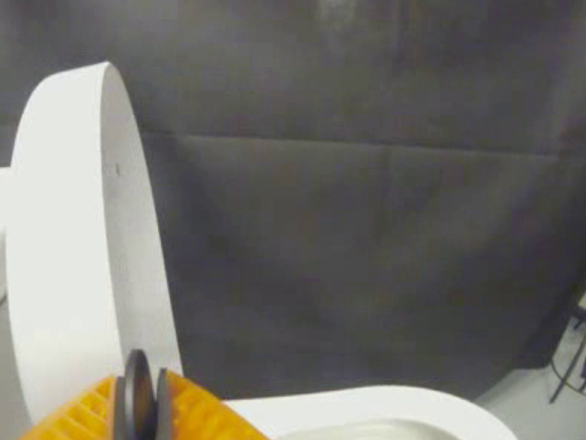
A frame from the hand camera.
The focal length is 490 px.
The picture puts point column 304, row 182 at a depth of 73.6 centimeters.
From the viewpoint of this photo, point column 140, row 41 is 62.3 centimeters away.
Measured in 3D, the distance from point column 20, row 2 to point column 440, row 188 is 72.8 centimeters.
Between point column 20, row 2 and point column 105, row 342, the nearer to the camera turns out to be point column 105, row 342.
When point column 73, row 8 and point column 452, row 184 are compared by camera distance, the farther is point column 452, row 184.
